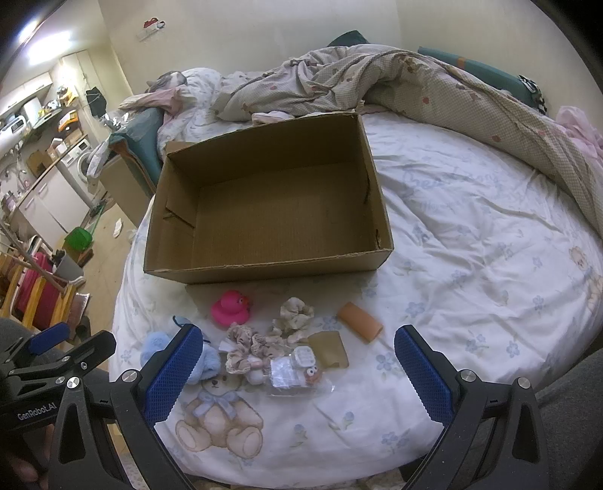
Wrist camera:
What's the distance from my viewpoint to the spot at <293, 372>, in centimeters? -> 20.4 centimeters
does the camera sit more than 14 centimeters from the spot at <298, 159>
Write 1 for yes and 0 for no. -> 1
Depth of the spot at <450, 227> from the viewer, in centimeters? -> 29.3 centimeters
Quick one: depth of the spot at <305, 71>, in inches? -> 26.4 inches
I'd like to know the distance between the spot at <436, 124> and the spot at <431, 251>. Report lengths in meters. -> 0.500 meters
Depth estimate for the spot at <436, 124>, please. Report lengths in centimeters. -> 50.6 centimeters
